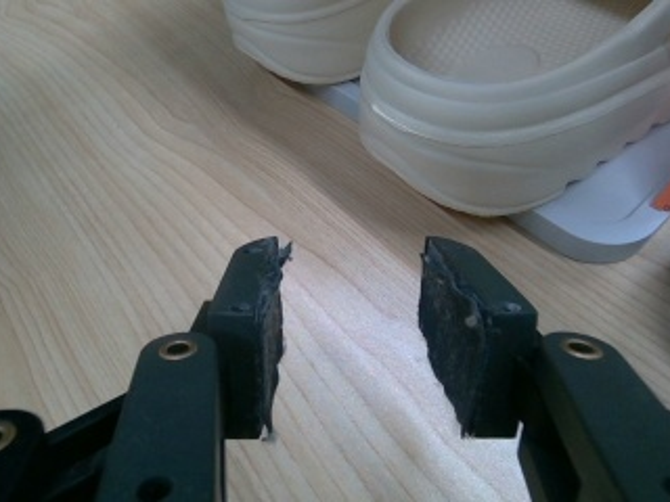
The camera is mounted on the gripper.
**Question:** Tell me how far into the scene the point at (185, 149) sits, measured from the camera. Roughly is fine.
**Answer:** about 23 cm

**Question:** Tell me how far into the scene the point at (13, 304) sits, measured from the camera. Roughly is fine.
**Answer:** about 19 cm

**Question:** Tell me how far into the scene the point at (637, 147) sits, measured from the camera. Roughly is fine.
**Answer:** about 19 cm

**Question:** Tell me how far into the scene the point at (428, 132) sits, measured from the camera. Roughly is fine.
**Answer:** about 15 cm

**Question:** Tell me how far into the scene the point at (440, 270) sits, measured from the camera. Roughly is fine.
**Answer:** about 9 cm

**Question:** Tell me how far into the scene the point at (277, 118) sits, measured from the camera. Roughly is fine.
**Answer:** about 24 cm

